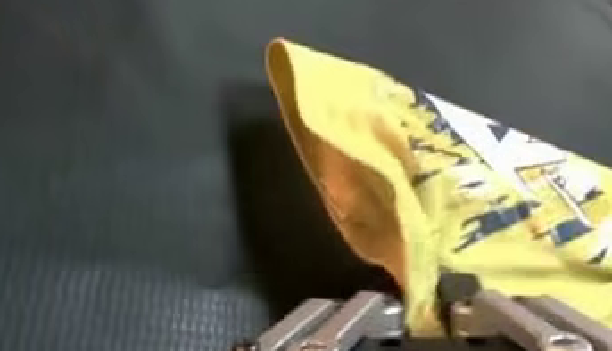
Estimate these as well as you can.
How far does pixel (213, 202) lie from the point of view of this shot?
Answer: I'd say 8.5 in.
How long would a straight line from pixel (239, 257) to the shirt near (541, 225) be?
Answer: They're about 6.1 in apart.
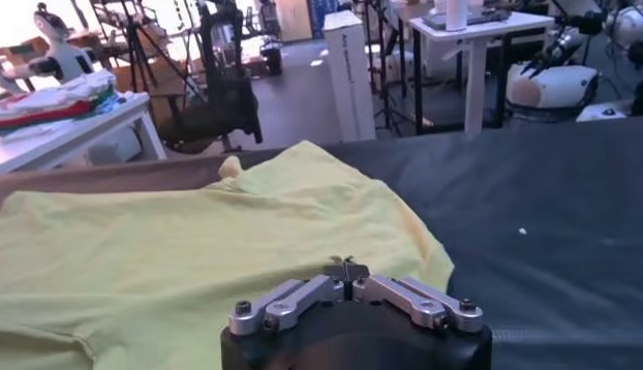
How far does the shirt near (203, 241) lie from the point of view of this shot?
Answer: I'd say 13.8 in.
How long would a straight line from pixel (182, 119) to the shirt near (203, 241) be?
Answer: They're about 63.7 in apart.
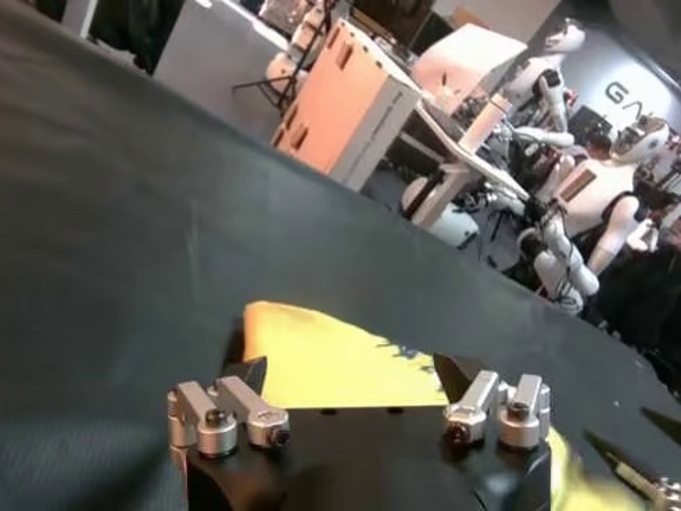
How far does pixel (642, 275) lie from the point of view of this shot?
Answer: I'd say 114.8 in.
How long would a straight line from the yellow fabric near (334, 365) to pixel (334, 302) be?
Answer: They're about 4.3 in apart.
